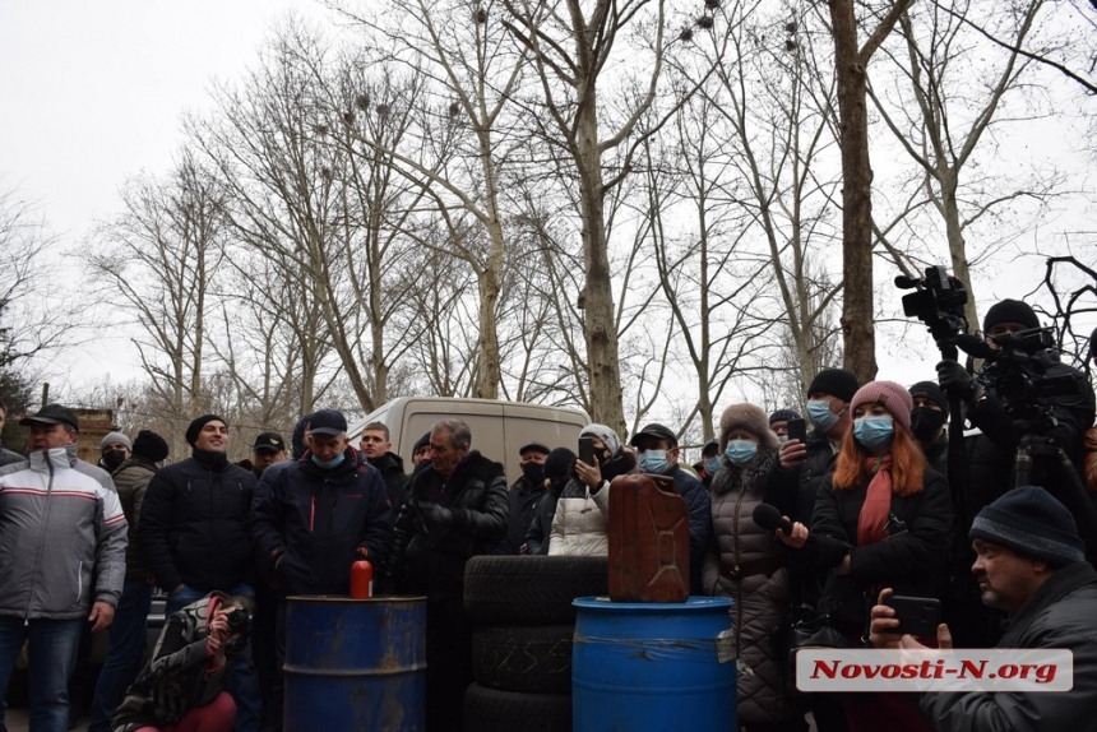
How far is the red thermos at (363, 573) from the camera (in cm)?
531.6
